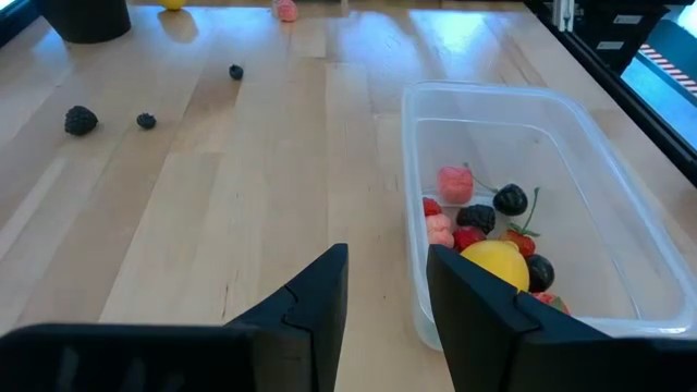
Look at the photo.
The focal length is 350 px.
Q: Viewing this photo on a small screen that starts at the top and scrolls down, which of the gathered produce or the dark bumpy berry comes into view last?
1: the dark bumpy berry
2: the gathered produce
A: 2
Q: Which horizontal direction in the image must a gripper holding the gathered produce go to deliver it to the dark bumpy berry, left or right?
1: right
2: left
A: 2
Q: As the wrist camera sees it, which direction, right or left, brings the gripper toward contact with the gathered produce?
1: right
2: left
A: 1
